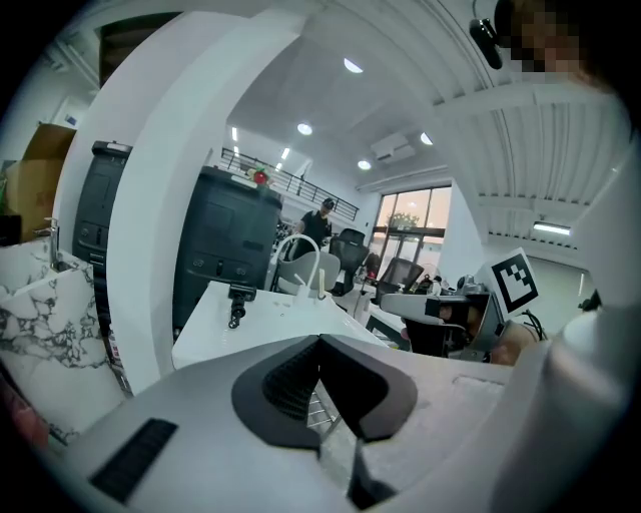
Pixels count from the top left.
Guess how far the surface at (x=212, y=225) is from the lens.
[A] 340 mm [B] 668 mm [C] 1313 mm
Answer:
B
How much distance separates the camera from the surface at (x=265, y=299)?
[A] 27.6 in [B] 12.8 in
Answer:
A
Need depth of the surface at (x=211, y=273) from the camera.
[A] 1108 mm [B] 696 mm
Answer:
B
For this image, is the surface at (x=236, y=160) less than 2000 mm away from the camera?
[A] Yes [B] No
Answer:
B
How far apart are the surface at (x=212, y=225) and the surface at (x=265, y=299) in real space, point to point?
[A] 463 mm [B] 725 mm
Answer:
A
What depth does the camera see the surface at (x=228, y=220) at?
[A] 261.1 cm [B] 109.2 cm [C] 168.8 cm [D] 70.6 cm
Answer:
D
